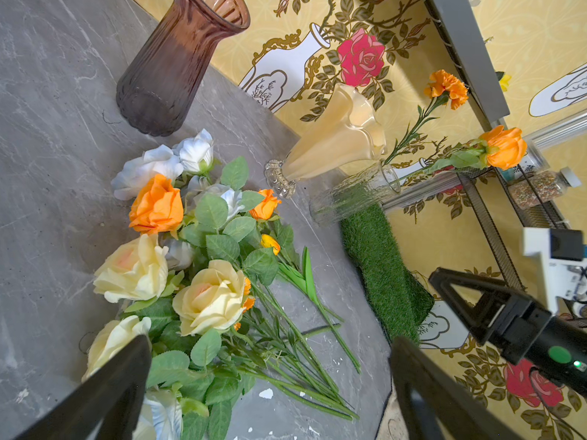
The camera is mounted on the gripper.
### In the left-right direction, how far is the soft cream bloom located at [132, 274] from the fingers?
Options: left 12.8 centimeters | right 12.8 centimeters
left 12.8 centimeters

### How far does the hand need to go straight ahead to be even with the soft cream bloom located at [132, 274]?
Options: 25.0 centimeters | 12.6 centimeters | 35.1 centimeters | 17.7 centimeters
12.6 centimeters

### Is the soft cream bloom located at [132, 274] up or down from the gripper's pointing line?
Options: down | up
down

